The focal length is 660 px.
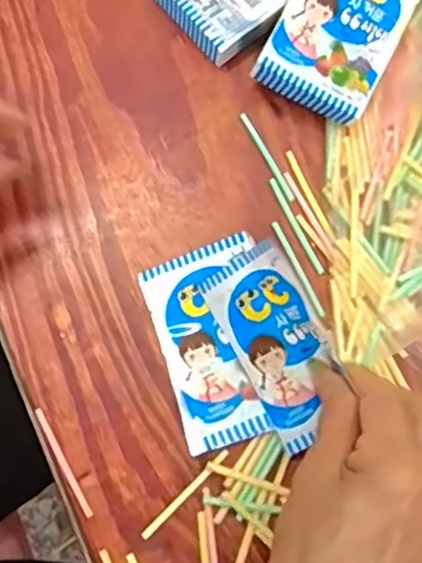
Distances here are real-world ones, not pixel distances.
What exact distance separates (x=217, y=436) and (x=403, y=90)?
0.236 metres

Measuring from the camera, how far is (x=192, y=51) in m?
0.421

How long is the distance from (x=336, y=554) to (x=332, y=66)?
263 mm

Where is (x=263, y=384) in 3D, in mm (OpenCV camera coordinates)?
(28, 56, 373)

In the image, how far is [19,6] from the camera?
1.378 feet

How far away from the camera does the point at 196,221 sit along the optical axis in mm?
403

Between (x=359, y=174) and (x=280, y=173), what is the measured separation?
47mm

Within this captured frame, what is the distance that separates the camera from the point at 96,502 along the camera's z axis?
0.366 meters

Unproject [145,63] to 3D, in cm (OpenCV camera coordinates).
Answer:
(-4.2, -14.2, 42.0)

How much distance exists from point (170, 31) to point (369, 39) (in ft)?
0.415

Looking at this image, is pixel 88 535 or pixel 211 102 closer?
pixel 88 535

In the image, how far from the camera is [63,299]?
0.387m

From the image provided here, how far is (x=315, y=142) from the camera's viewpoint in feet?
1.370

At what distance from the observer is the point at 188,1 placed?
15.93 inches

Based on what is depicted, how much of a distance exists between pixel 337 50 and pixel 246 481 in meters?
0.254

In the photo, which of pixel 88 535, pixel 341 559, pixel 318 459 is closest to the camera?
pixel 341 559

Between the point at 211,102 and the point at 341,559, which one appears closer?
the point at 341,559

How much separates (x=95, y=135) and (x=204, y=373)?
16.0 centimetres

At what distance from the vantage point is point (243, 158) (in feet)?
1.350

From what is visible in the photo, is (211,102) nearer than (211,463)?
No

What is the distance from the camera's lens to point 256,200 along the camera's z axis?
407 millimetres

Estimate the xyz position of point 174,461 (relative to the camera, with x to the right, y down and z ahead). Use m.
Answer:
(-0.020, 0.097, 0.373)

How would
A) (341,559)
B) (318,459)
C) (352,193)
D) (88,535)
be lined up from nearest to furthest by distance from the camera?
(341,559) → (318,459) → (88,535) → (352,193)
